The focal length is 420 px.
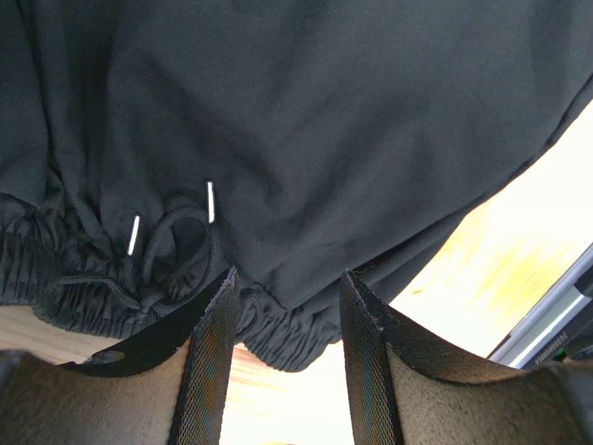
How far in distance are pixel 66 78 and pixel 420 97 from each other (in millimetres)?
155

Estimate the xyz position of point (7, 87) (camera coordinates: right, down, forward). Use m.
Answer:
(-0.123, -0.057, 0.174)

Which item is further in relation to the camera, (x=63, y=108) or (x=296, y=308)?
(x=296, y=308)

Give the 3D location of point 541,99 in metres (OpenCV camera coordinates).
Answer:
(0.115, -0.058, 0.197)

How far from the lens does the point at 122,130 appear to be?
0.615 ft

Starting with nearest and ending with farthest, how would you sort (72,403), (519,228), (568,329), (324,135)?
(72,403) → (324,135) → (519,228) → (568,329)

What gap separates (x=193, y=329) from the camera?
0.297 feet

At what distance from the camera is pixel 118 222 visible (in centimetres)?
21.2

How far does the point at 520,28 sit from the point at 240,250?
16.7cm

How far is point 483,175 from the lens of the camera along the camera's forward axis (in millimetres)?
217

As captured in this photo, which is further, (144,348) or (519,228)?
(519,228)

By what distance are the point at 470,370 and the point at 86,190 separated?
0.194m

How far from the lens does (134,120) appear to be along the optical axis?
186 millimetres

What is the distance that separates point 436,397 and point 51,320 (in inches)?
9.31

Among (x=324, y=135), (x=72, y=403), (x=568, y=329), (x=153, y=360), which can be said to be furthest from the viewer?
(x=568, y=329)

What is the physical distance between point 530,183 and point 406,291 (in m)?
0.095

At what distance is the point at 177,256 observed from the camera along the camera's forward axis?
228 mm

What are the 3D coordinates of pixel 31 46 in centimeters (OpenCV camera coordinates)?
(-10.8, -7.2, 16.8)

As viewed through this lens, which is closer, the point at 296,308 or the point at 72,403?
the point at 72,403

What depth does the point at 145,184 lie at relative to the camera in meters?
0.203

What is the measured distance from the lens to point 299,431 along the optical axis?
33.2 cm

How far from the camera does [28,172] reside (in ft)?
0.628

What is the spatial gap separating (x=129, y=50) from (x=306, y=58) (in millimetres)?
73
